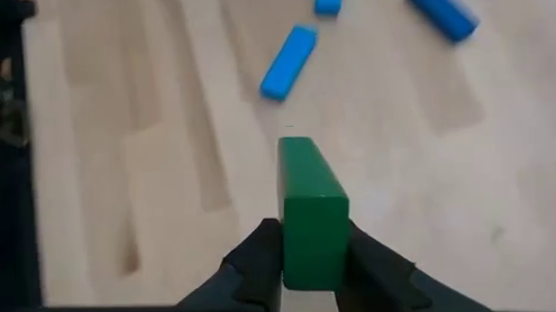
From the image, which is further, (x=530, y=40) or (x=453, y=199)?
(x=530, y=40)

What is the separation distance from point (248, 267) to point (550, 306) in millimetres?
303

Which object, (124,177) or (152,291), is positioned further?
(124,177)

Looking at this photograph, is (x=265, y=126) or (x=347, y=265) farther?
(x=265, y=126)

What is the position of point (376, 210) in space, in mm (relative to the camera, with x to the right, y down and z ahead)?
(84, 46, 307)

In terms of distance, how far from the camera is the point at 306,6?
1.246 feet

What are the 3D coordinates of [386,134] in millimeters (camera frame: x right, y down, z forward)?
(97, -19, 327)

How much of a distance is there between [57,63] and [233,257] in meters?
0.413

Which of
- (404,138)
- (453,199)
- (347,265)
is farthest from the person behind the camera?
(404,138)

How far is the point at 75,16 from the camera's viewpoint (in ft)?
1.360

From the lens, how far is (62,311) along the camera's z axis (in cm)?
3.4

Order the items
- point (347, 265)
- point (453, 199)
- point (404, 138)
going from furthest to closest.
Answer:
point (404, 138) > point (453, 199) > point (347, 265)

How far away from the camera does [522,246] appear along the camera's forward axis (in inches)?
11.19

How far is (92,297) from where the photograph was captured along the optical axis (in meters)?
0.312

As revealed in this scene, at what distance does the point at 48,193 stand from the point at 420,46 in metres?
0.385

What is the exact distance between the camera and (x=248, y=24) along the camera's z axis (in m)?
0.381

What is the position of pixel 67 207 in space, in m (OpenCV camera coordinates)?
(-0.200, 0.049, 0.342)

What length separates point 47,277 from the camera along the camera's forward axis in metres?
0.322

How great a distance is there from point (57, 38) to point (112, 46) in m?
0.071

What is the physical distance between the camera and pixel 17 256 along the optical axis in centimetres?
33.2

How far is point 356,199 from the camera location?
12.27 inches

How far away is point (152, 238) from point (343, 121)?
0.202 m

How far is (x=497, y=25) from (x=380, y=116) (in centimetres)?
14.5
